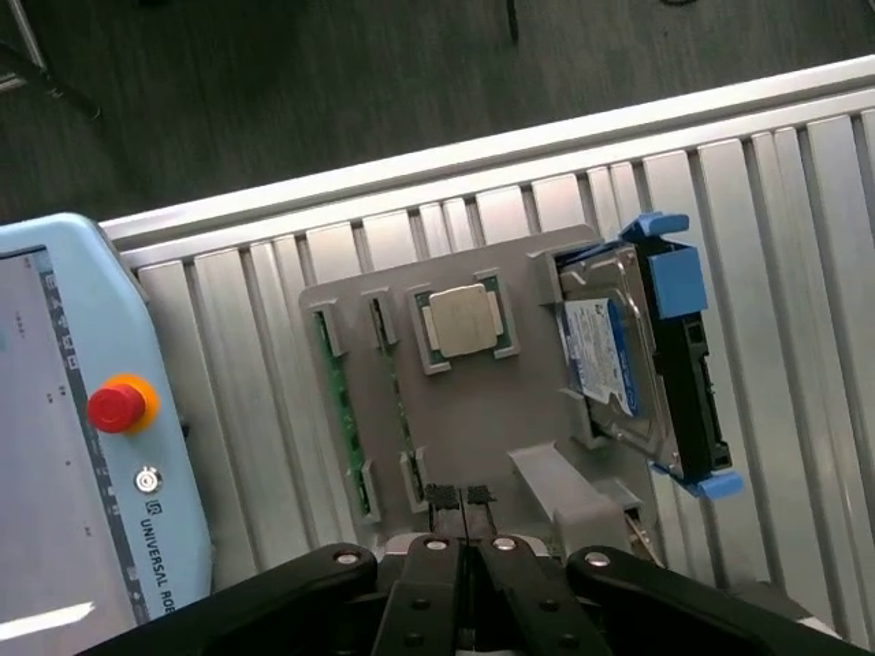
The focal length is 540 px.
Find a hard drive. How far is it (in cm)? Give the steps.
Pixel: (633, 290)
Endpoints: (620, 235), (656, 465)
Size in the image = sqrt((656 - 620)^2 + (465 - 235)^2) = 233 px
Actual size: about 10.6 cm
Distance from the camera = focal length * actual size / size in the image = 540 * 10.6 / 233 = 24.6 cm
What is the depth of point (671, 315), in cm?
21.7
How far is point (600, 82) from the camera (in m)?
1.227
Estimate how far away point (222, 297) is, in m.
0.371
